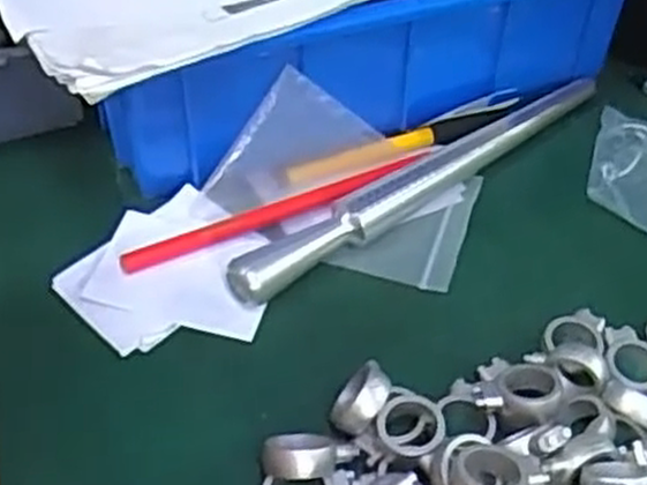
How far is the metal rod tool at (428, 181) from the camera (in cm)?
43.7
